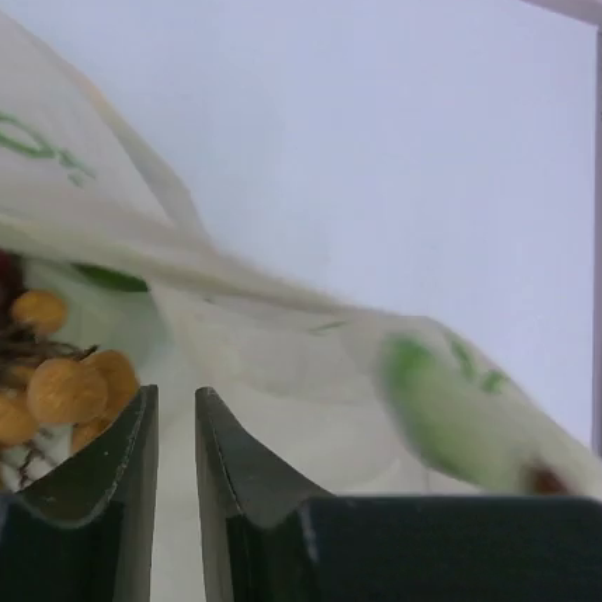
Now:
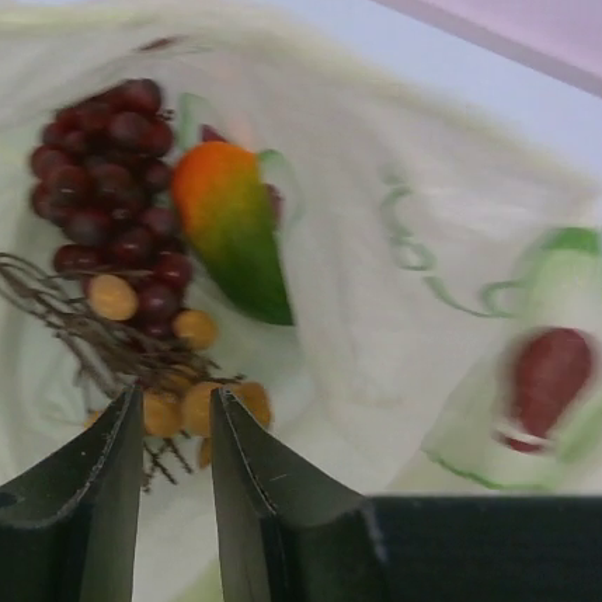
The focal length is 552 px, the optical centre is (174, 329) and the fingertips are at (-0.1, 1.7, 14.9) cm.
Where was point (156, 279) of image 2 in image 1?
out of view
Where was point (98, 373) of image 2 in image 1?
out of view
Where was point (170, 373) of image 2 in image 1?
[12, 367]
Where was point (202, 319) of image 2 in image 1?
[46, 299]
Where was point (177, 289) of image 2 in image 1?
[3, 275]
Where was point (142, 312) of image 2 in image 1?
out of view
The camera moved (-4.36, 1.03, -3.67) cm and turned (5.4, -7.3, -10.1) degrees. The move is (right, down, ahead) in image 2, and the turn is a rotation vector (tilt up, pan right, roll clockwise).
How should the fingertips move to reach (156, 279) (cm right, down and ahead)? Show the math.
Same point in image 1: out of view, so can't triangulate
Depth ≈ 28.6 cm
Right of the camera = (x − centre x) × depth ÷ focal length = (156 − 174) × 28.6 ÷ 552 = -0.9 cm
Down from the camera = (y − centre y) × depth ÷ focal length = (279 − 329) × 28.6 ÷ 552 = -2.6 cm
From the fingertips = (right, down, depth) − fingertips = (-0.9, -2.6, 28.6) − (-0.1, 1.7, 14.9) = (-0.8, -4.3, 13.7) cm
Is that point where the fingertips would close? no
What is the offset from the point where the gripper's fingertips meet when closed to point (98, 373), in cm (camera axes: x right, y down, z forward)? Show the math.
Same point in image 1: out of view, so can't triangulate
Depth ≈ 29.2 cm
Right of the camera = (x − centre x) × depth ÷ focal length = (98 − 174) × 29.2 ÷ 552 = -4.0 cm
Down from the camera = (y − centre y) × depth ÷ focal length = (373 − 329) × 29.2 ÷ 552 = 2.3 cm
From the fingertips = (right, down, depth) − fingertips = (-4.0, 2.3, 29.2) − (-0.1, 1.7, 14.9) = (-3.9, 0.6, 14.3) cm
Is that point where the fingertips would close? no
